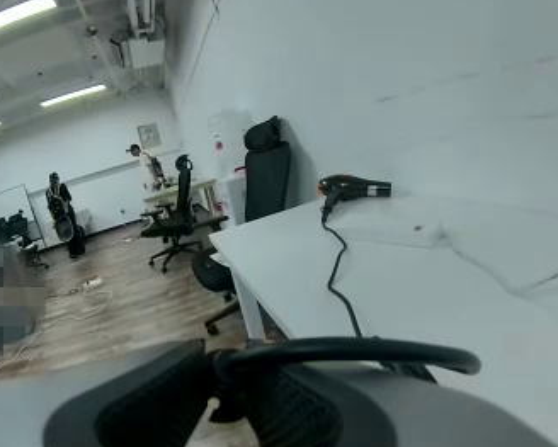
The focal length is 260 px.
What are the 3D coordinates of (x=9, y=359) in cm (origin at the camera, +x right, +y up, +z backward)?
(-210.0, -114.6, -124.2)

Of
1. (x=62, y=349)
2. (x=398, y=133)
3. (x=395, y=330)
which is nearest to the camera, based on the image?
(x=395, y=330)

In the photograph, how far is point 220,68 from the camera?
6.444 feet

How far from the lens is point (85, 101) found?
3.862m

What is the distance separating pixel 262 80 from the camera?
1422mm

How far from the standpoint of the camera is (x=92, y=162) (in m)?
4.134

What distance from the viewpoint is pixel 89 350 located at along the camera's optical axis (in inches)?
55.86

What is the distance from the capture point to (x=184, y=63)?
2.934 m

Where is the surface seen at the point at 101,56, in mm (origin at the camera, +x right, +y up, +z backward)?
(-2798, 2770, -3116)

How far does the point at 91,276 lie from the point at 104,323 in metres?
1.370

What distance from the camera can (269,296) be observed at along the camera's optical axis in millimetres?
419

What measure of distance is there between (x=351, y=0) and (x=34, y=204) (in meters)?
5.991

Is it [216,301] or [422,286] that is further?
[216,301]

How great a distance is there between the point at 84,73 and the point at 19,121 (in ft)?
5.967

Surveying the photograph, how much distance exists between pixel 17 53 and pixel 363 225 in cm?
467.3

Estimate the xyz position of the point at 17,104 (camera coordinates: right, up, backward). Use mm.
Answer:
(-4672, 2225, -2973)

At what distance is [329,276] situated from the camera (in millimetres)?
446

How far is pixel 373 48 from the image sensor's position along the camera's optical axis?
28.55 inches

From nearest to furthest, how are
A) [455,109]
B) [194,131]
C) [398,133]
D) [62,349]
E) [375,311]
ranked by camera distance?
[375,311]
[455,109]
[398,133]
[62,349]
[194,131]

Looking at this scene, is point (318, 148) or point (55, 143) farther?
point (55, 143)

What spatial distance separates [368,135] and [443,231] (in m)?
0.507

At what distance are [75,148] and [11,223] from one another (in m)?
2.026

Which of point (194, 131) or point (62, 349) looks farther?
point (194, 131)
